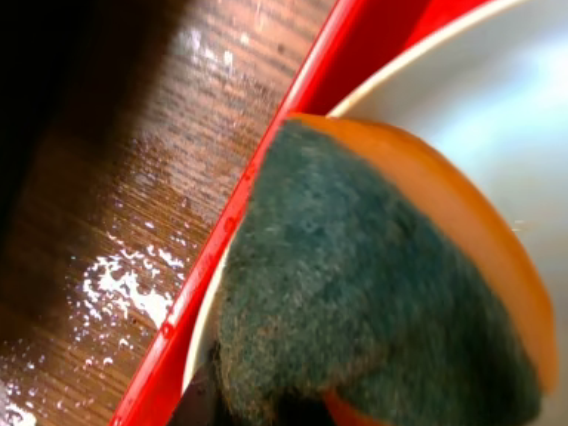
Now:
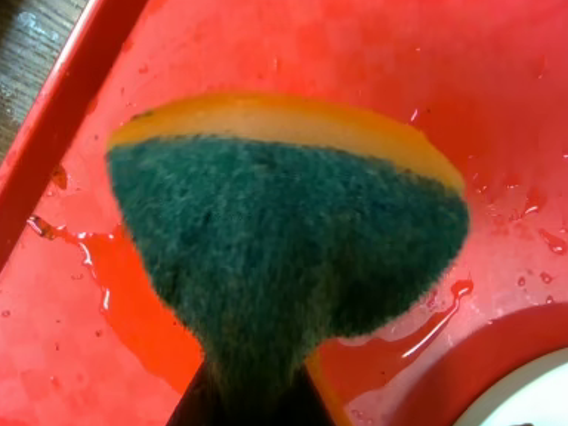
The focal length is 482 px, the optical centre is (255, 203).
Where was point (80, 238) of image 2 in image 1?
hidden
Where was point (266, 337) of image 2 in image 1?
moved
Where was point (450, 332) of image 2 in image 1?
out of view
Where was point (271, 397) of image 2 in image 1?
on the gripper
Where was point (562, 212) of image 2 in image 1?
out of view
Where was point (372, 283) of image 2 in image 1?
on the gripper
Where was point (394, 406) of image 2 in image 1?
out of view
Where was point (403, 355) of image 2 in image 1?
out of view
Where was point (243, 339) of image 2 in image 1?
moved
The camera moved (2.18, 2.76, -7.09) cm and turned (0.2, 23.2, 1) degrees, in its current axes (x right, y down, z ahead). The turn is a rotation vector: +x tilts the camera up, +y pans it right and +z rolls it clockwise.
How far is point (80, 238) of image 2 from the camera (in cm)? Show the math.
Same point in image 1: hidden, so can't triangulate
Estimated depth ~ 17.9 cm
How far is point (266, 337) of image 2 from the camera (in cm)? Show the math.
Same point in image 1: it moved, so can't triangulate
Estimated depth ~ 7.1 cm
